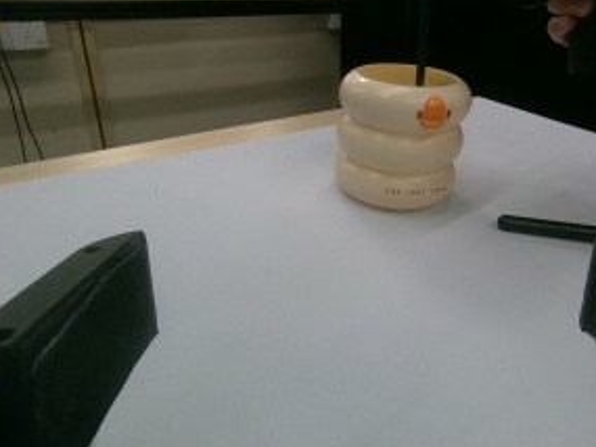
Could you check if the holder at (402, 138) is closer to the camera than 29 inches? Yes.
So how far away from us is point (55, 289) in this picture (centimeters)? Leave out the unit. 7.0
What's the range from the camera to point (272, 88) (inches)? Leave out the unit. 70.0
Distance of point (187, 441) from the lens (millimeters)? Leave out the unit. 191
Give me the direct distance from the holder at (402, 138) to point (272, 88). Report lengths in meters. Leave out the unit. 1.530
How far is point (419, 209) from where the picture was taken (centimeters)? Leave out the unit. 36.2
